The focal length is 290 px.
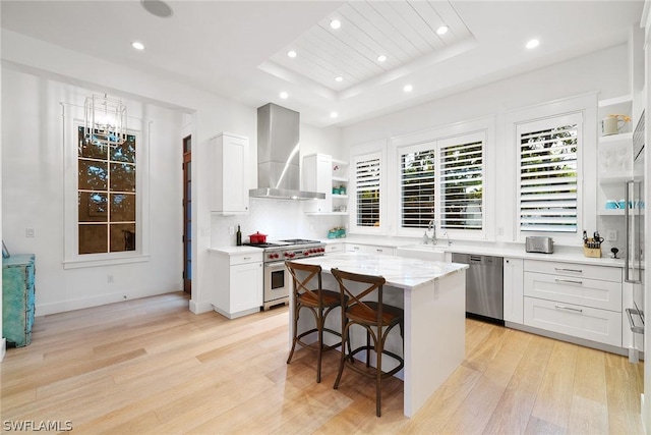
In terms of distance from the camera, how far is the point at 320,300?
246cm

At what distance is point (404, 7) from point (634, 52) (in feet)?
7.53

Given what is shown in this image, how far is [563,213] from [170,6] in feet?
15.4

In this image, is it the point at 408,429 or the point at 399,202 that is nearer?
the point at 408,429

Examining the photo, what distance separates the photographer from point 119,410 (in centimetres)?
212

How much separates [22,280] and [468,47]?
5341mm

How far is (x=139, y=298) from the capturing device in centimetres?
485

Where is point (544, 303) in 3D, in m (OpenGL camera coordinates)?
(2.48, -0.97, -3.31)

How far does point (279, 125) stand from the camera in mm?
4832

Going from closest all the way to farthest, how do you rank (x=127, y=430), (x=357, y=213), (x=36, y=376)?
(x=127, y=430) < (x=36, y=376) < (x=357, y=213)

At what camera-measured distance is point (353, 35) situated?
10.5 ft

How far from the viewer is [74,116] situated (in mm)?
4293

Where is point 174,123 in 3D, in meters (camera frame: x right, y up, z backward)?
(-2.76, 1.71, -5.34)

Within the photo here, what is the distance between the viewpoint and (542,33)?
2.94 m

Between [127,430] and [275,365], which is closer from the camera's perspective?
[127,430]

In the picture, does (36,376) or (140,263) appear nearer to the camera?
(36,376)

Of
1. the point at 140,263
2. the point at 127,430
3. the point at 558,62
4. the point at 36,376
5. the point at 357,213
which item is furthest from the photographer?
the point at 357,213

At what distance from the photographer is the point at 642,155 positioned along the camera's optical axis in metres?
2.13

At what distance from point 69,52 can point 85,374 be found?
328 centimetres

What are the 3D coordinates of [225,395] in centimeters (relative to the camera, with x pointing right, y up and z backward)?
(-78, -139, -228)

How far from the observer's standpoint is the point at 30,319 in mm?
3230

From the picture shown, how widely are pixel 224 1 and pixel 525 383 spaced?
13.4 feet

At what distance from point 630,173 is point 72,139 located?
22.6ft
